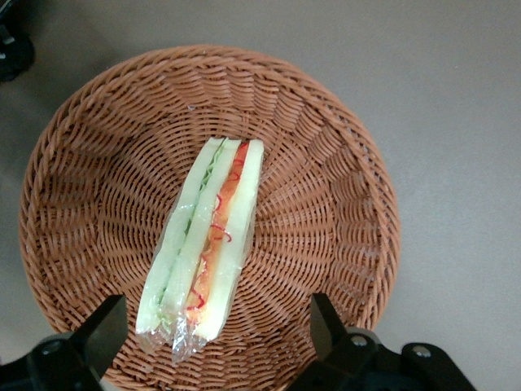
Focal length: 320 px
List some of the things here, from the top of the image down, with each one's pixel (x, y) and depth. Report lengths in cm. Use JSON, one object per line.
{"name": "brown wicker basket", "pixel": [102, 178], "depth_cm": 27.5}
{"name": "wrapped sandwich", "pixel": [202, 249], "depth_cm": 18.7}

